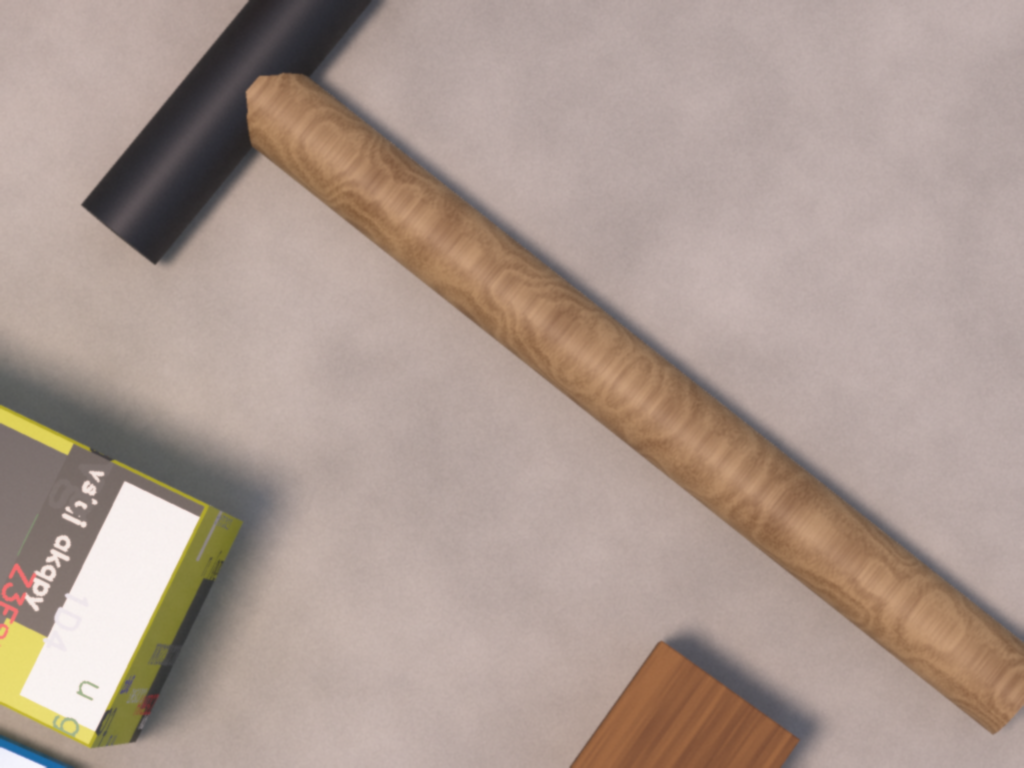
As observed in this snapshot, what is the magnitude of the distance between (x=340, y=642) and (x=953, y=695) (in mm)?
168

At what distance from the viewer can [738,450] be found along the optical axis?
76.7cm

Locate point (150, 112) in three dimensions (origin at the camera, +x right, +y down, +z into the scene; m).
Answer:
(-0.102, -0.077, 0.806)

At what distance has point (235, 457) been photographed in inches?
31.29

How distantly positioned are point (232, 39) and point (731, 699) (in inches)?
8.88

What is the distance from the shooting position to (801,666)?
785 millimetres

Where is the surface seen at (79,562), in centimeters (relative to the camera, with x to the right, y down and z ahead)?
(-10.9, 4.5, 71.7)

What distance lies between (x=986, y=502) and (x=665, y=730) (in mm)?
116

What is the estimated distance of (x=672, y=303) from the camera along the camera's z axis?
31.35 inches

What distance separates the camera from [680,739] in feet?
2.45

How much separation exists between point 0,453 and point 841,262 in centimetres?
24.0

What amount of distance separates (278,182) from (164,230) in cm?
3.9

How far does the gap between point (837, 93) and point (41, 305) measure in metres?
0.23

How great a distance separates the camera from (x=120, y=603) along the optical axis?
2.350 ft

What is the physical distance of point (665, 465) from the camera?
773 mm

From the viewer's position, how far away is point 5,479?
2.362 ft

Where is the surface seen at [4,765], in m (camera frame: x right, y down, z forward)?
(-0.138, 0.104, 0.773)

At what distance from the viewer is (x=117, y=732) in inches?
29.33
